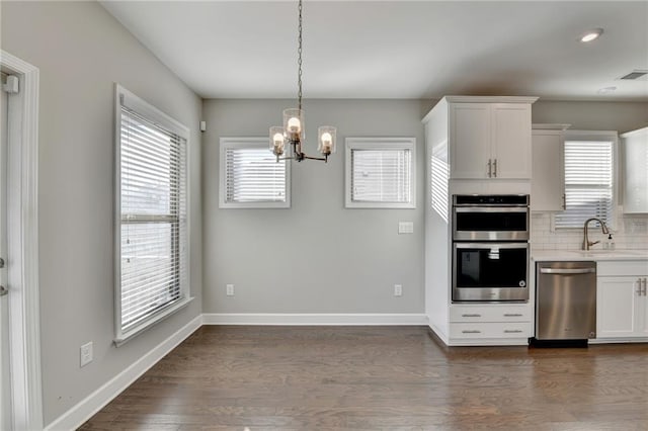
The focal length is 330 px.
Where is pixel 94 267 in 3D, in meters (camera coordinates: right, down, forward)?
(-1.54, 0.35, 2.23)

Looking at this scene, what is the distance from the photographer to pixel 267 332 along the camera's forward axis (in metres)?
3.81

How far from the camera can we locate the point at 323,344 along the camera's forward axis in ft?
11.3

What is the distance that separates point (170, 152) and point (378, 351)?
9.28ft

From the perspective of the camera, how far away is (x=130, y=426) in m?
2.12

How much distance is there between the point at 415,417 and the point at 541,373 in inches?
53.5

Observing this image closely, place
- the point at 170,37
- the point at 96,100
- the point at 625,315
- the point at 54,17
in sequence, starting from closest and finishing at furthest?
the point at 54,17
the point at 96,100
the point at 170,37
the point at 625,315

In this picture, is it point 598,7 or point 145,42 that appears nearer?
point 598,7

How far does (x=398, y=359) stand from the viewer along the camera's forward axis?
10.1ft

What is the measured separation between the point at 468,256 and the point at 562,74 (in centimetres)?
206

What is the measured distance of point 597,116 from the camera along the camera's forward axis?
13.4ft

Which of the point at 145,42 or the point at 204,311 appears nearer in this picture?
the point at 145,42

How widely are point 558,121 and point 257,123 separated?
3673mm

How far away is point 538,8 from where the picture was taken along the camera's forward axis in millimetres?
2287

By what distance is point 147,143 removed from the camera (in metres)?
2.84

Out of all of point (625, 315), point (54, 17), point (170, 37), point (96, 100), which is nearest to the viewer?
point (54, 17)

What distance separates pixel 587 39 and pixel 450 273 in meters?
2.25

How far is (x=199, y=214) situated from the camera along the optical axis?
3982mm

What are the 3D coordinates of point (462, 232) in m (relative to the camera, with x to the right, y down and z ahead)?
(1.37, 0.17, 3.31)

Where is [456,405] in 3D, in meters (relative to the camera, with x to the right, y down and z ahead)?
(0.94, 1.34, 2.36)

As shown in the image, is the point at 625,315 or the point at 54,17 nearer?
the point at 54,17

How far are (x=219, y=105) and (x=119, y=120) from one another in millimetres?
1756

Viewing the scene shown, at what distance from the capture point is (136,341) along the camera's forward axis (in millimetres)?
2715
